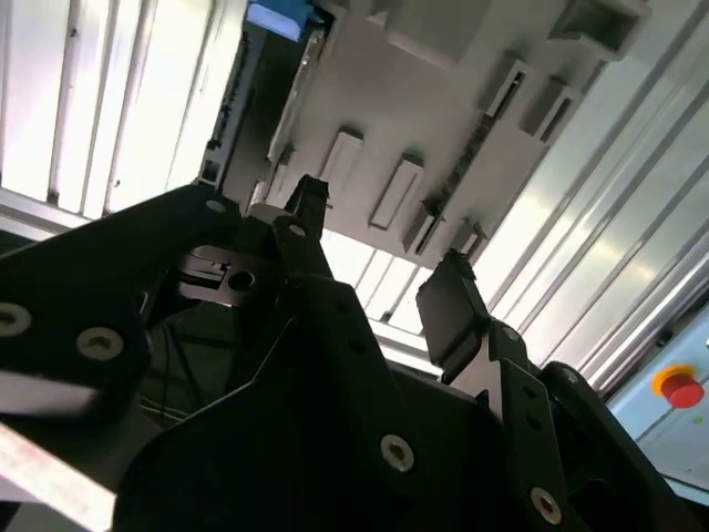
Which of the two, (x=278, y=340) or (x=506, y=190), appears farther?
(x=506, y=190)

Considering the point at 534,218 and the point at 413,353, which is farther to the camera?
the point at 413,353

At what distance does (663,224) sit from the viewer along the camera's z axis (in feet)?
1.14

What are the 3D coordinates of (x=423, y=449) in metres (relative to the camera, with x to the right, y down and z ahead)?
(0.011, 0.028, 0.066)

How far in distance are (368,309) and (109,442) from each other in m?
0.33

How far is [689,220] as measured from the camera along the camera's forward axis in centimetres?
34.7

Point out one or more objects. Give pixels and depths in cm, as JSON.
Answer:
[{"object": "red button", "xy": [678, 387], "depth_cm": 36.9}]

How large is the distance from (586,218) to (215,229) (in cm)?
32.9

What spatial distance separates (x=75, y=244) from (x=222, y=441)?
4.2 centimetres

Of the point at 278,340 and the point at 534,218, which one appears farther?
the point at 534,218

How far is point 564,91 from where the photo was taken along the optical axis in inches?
10.67

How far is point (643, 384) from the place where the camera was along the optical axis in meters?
0.39

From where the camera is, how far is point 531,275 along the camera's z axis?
37.0cm

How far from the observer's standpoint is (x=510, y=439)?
7.8 cm

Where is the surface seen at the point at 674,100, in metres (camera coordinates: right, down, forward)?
(0.224, -0.114, 0.302)

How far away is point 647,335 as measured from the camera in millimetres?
402

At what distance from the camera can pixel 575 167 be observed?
0.33 metres

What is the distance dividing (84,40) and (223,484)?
1.047 ft
